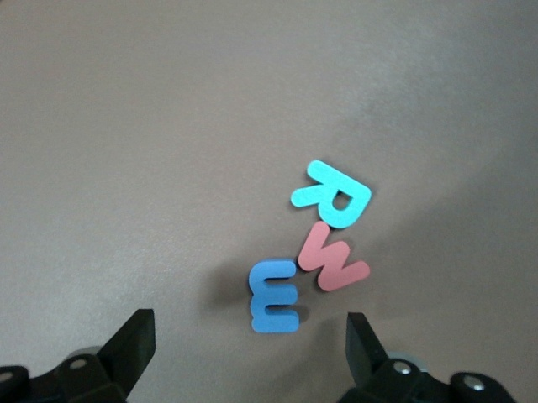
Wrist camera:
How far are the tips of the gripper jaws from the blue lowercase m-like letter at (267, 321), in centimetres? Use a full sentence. The gap between the jaw tips and the blue lowercase m-like letter at (267, 321) is about 0.9 centimetres.
